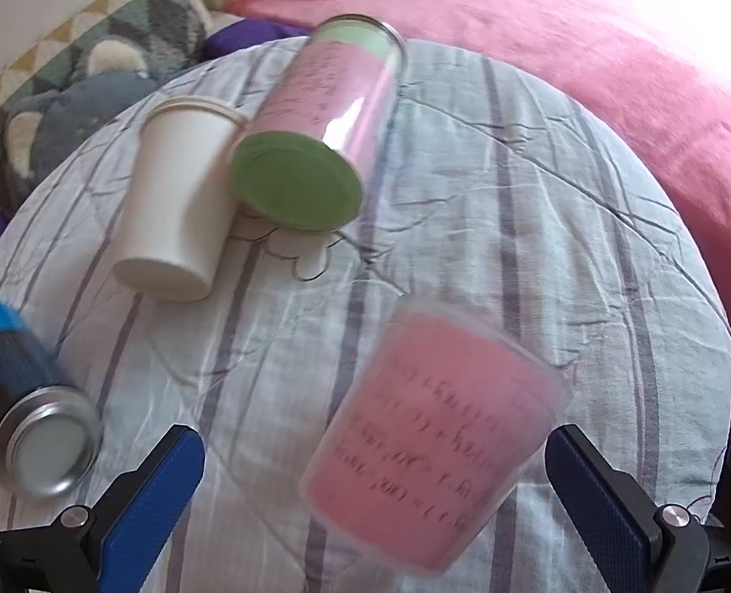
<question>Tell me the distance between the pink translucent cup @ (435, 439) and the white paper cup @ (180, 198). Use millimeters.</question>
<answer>The pink translucent cup @ (435, 439) and the white paper cup @ (180, 198) sit about 154 millimeters from each other.</answer>
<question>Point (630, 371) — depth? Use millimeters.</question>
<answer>In this image, the depth of point (630, 371) is roughly 143 millimeters.</answer>
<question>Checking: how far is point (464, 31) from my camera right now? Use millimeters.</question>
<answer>The estimated depth of point (464, 31) from the camera is 602 millimeters.</answer>
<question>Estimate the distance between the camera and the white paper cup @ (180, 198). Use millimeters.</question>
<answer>The camera sees the white paper cup @ (180, 198) at a depth of 176 millimeters.</answer>
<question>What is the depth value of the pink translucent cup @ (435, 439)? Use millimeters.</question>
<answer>From where the picture was taken, the pink translucent cup @ (435, 439) is about 98 millimeters away.</answer>
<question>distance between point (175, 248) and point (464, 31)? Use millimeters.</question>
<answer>The real-world distance between point (175, 248) and point (464, 31) is approximately 672 millimeters.</answer>
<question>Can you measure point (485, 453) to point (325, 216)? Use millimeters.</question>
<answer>Point (485, 453) and point (325, 216) sit about 138 millimeters from each other.</answer>
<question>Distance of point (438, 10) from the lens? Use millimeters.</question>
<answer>The depth of point (438, 10) is 660 millimeters.</answer>
